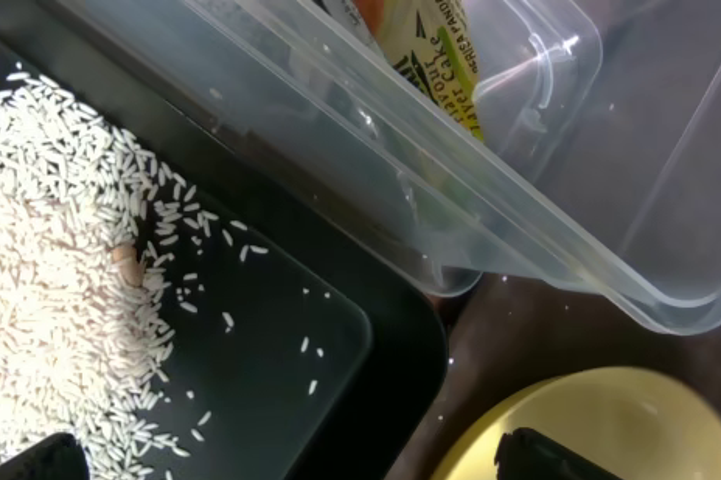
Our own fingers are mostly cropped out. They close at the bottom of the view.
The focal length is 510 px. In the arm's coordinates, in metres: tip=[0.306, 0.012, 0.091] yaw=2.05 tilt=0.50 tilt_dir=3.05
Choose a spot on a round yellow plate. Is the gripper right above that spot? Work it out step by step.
Round yellow plate: pixel (617, 412)
Spot straight below the gripper: (211, 358)
Offset right in the image ≈ 0.197 m
Offset up in the image ≈ -0.036 m
Image right, in the arm's axes = (cos(yaw), sin(yaw)) = (cos(2.05), sin(2.05)) = (-0.461, 0.887)
Image up, in the arm's axes = (-sin(yaw), cos(yaw)) = (-0.887, -0.461)
Move = offset right × image right + offset up × image up = 0.197 × (-0.461, 0.887) + (-0.036) × (-0.887, -0.461) = (-0.059, 0.191) m
Target = tip + move = (0.306, 0.012) + (-0.059, 0.191) = (0.247, 0.203) m
Distance to move = √((-0.059)² + 0.191²) = 0.200 m
Lined up (within 0.02 m)? 0.200 ≥ 0.02, so no
